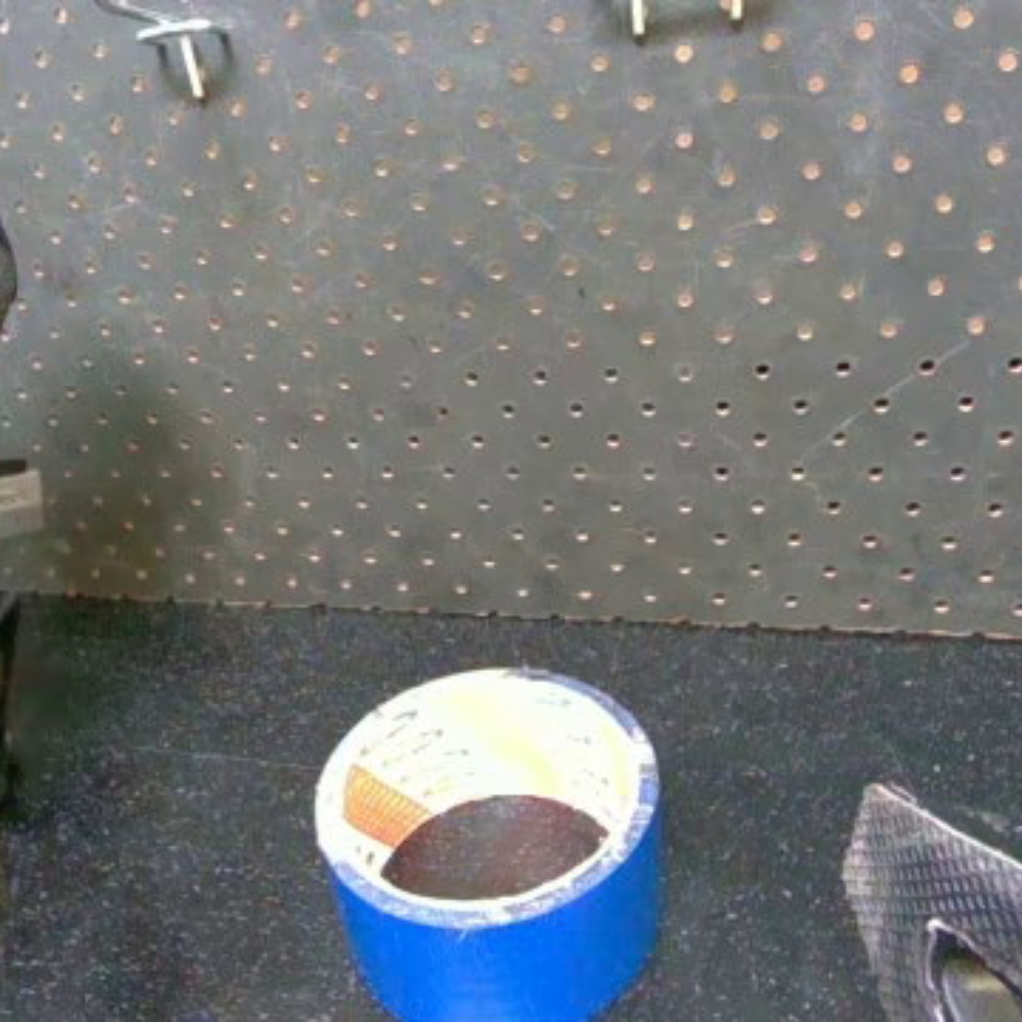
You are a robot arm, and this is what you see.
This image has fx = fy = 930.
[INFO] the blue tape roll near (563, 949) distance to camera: 21.2 cm
